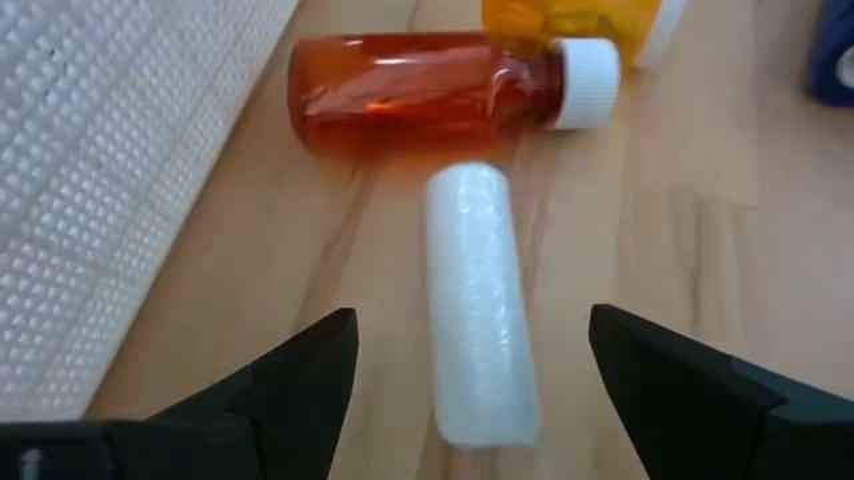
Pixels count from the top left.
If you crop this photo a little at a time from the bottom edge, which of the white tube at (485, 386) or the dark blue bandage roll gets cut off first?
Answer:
the white tube
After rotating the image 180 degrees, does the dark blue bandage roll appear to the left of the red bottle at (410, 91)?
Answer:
yes
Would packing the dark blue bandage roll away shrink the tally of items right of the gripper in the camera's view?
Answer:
yes
